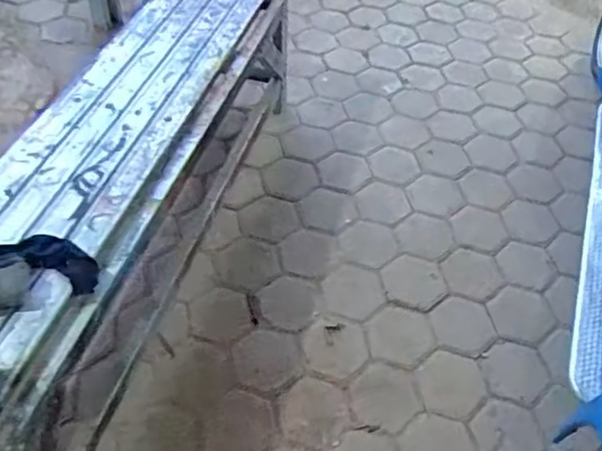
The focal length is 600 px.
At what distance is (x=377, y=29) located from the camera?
110.81 inches

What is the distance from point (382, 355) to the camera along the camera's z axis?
5.711 ft

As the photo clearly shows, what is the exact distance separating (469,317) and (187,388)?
862mm

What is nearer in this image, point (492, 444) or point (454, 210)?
point (492, 444)

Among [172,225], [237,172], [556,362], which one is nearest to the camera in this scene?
[556,362]

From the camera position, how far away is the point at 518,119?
2372 mm

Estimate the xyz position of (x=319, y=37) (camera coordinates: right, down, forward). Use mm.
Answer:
(88, -870, 2733)

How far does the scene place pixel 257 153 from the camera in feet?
7.022

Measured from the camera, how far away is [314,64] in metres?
2.578

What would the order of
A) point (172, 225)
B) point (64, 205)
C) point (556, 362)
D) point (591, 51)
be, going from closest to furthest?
point (64, 205)
point (556, 362)
point (172, 225)
point (591, 51)

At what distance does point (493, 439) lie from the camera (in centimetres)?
158.5

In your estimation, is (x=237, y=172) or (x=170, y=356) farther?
(x=237, y=172)

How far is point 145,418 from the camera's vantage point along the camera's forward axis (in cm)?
159.8

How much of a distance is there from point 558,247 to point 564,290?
17.6 centimetres

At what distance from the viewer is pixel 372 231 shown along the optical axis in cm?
203.1

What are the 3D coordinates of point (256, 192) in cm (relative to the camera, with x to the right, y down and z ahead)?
(-15.0, -11.3, 206.9)

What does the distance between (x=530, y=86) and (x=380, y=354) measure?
4.677ft

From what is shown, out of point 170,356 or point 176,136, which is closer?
point 176,136

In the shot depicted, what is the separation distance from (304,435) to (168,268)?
2.031 feet

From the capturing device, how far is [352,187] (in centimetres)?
214.0

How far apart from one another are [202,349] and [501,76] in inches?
66.60

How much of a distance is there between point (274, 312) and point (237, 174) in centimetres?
53.1

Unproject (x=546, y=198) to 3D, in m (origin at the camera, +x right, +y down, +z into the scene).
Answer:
(0.894, -0.100, 2.124)
